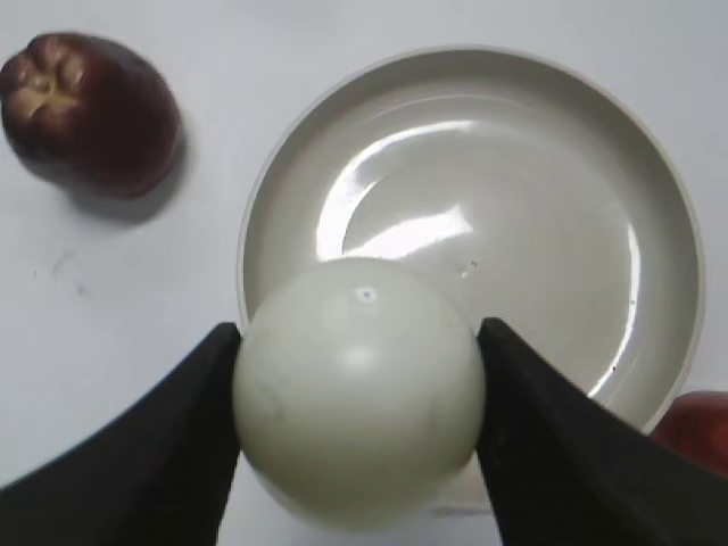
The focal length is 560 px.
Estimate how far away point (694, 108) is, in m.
0.280
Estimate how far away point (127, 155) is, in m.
0.260
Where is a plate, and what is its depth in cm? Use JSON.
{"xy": [637, 204], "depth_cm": 26.0}
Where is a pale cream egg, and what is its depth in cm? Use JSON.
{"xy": [358, 386], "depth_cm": 9.2}
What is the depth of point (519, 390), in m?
0.092
